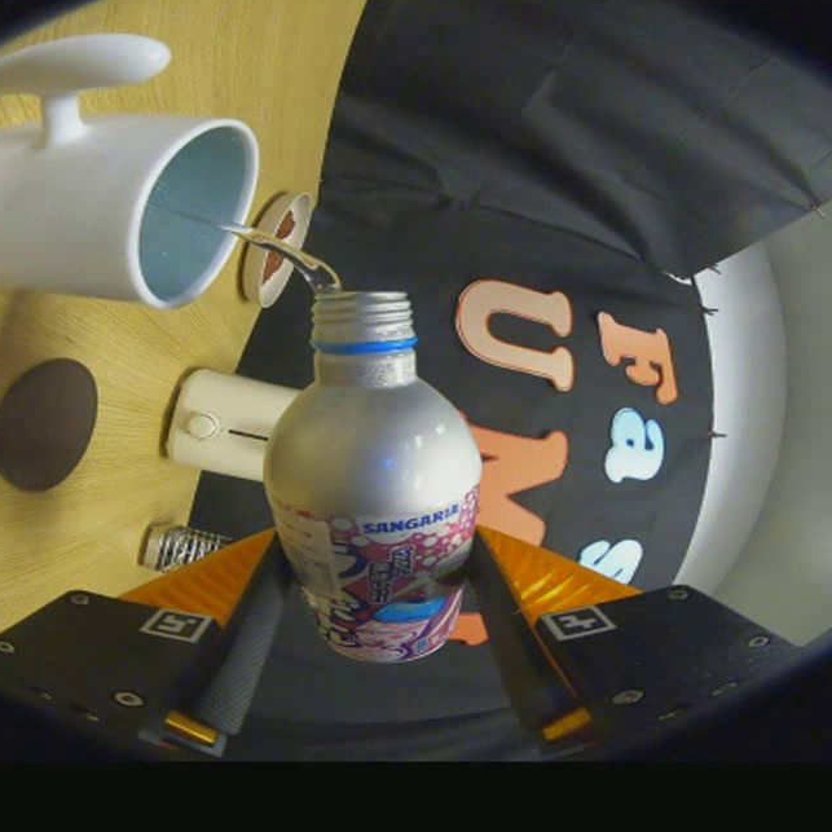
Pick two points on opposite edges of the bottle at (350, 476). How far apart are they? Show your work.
Physical size ≈ 6.0 cm
Opposite edges: (264, 476), (480, 476)
Size in the image = 480 − 264 = 216 px
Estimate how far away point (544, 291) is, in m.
0.918
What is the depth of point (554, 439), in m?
0.840
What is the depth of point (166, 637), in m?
0.065
